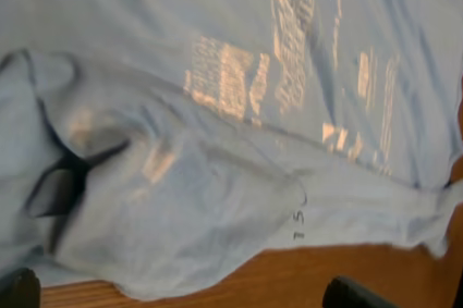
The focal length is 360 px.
The blue cloth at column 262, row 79, relative to the gripper: left side or right side?
Answer: right
Would moving the gripper 11 centimetres in its pointing direction leave it still before the blue cloth? Answer yes or no.
Answer: yes
Along the tool's up/down axis, how far is the blue cloth from the gripper's pointing line in cm?
Answer: up 1.1 centimetres
